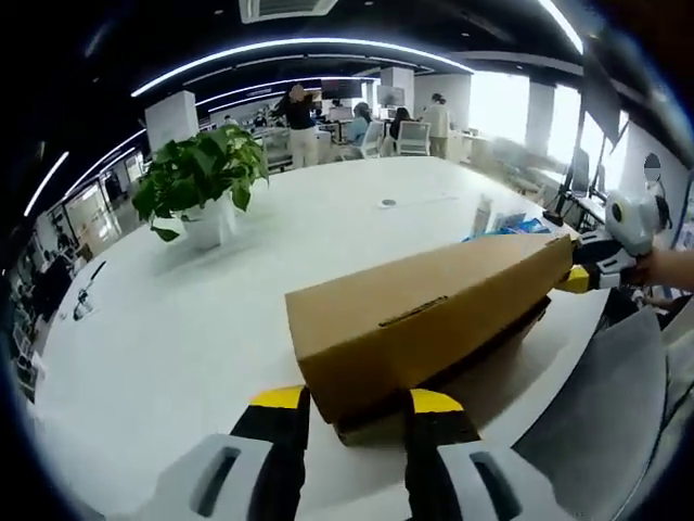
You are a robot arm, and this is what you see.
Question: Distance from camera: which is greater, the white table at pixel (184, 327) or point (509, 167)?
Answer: Point (509, 167) is the farther one.

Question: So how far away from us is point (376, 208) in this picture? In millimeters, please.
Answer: It's roughly 593mm from the lens.

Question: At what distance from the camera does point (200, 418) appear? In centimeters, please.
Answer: Estimated at 20.3cm.

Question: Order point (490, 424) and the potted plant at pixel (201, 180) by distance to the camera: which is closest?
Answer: Point (490, 424) is closer to the camera.

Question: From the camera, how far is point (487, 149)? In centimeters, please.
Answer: 330.4cm from the camera.

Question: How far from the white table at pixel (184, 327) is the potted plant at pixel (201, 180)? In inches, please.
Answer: They're about 11.1in apart.

